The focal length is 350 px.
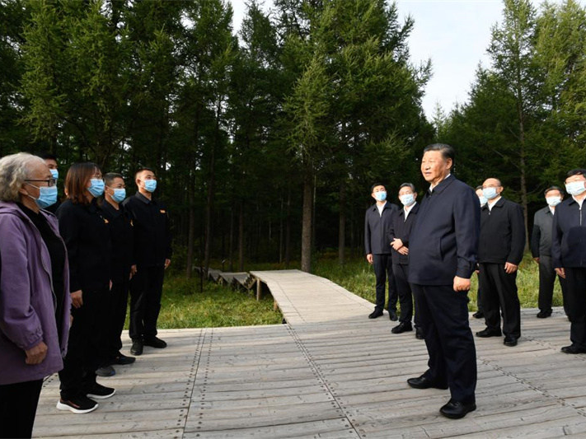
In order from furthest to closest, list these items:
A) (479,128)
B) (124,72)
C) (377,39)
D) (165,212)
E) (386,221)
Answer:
(479,128)
(377,39)
(124,72)
(386,221)
(165,212)

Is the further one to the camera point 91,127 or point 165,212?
point 91,127

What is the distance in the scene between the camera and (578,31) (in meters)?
18.9

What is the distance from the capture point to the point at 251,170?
15.6 meters

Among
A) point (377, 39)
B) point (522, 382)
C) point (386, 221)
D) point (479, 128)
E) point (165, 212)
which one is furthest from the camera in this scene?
point (479, 128)

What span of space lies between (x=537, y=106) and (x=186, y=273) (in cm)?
1963

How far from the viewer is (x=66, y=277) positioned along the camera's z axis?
237 cm

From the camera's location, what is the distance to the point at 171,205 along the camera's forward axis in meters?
16.9

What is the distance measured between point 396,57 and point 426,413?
15627 mm

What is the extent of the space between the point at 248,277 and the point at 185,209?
6.56 m

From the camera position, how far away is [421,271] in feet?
9.81

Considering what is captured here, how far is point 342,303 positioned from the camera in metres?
7.08

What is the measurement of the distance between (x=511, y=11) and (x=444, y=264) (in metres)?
21.5

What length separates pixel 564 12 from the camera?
18994 mm

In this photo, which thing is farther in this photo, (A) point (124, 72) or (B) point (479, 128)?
(B) point (479, 128)

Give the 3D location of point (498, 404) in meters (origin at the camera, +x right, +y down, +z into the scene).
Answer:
(1.65, 1.49, 2.85)

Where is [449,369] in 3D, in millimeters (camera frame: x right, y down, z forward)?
(1244, 1192, 2813)

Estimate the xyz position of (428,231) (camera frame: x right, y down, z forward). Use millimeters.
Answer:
(1157, 99, 3011)

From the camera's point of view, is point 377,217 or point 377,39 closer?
point 377,217

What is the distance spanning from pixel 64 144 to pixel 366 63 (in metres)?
12.9

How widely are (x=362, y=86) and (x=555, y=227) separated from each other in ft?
30.6

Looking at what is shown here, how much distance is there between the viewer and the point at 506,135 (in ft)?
61.8

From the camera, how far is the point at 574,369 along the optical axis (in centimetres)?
360
